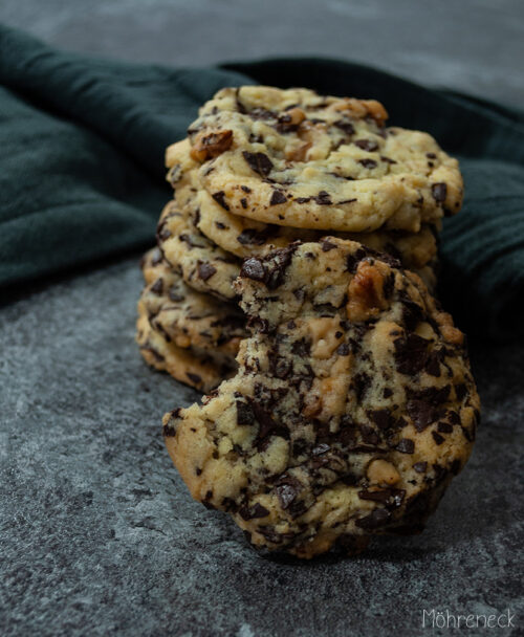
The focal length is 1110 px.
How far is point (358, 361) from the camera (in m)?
0.294
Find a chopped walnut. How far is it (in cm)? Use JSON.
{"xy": [367, 291], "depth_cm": 29.3}
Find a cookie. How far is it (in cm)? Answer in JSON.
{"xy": [330, 404], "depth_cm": 28.8}
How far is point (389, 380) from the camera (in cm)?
29.3
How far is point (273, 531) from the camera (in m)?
0.285
